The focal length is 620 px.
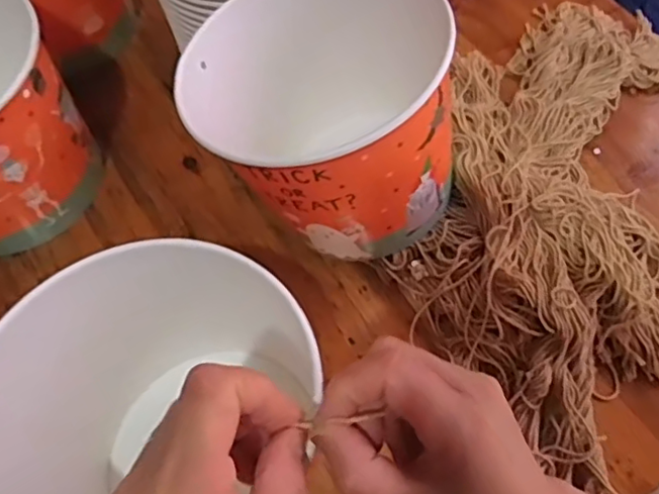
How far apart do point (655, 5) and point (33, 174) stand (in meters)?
1.269

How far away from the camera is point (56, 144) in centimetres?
44.5

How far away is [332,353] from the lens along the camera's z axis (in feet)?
1.419

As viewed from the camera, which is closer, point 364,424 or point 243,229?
point 364,424

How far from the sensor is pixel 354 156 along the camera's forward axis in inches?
13.23

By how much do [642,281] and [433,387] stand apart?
0.744 feet

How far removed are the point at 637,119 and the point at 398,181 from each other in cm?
25.0

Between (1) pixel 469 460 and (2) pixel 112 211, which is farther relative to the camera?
(2) pixel 112 211

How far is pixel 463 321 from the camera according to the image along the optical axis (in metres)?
0.406

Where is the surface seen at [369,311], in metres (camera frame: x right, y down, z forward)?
(0.030, 0.046, 0.441)

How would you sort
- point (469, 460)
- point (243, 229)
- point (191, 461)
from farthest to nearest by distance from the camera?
1. point (243, 229)
2. point (469, 460)
3. point (191, 461)

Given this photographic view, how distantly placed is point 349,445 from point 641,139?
369 mm

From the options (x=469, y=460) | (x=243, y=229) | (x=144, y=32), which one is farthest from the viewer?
(x=144, y=32)

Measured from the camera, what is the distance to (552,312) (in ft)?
1.234

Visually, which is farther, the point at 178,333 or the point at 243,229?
the point at 243,229

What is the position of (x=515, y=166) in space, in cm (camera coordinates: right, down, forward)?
(13.5, -5.8, 43.6)

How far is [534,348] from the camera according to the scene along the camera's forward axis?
389 millimetres

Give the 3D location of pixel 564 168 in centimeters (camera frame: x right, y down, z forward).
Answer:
(17.6, -5.9, 44.8)

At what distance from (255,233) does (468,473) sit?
28.2cm

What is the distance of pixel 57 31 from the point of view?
524mm

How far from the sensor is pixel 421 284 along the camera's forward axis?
42.5 centimetres

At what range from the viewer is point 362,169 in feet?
1.131

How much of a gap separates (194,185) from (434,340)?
0.743 ft
